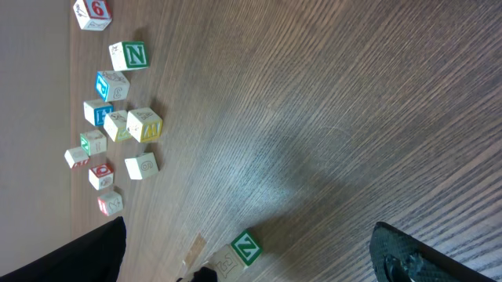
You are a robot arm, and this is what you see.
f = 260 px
**Question:** With respect to the yellow-faced cube near (143, 125), does a leftward slide of the gripper in the camera image move it toward it or away from it? Format: JSON
**Answer:** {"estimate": "toward it"}

**Question:** After spinning the image a half circle, would the yellow-faced cube near (143, 125) lie right or left of centre? Format: JSON
**Answer:** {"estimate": "right"}

**Question:** To centre the topmost cube near (92, 14) in the photo, should the topmost cube near (92, 14) be slid left or right, as seen from the camera? Format: JSON
**Answer:** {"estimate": "right"}

**Question:** If the gripper and the topmost cube near (92, 14) were listed in the camera's left-to-right order, would the topmost cube near (92, 14) come first? Format: JSON
**Answer:** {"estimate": "yes"}

